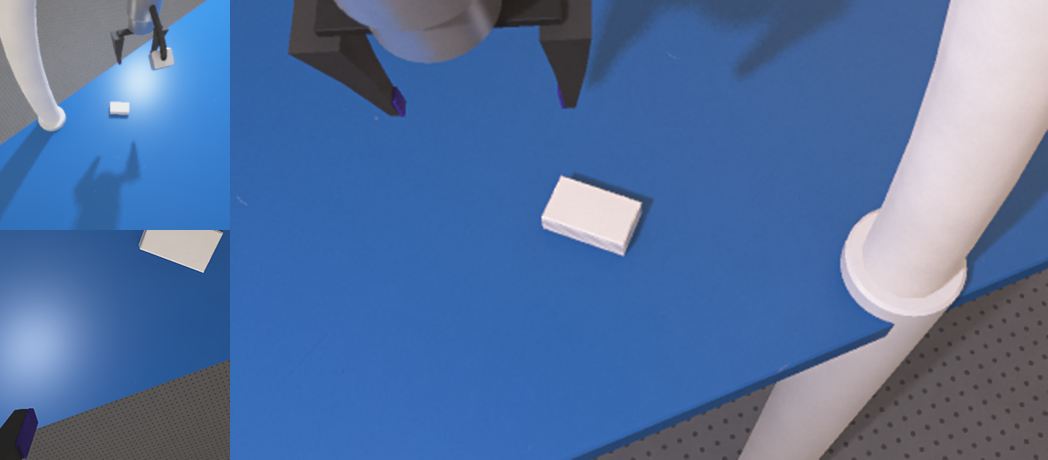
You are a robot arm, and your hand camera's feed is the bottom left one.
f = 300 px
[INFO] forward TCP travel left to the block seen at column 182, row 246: 19.1cm.
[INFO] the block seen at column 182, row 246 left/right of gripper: Right.
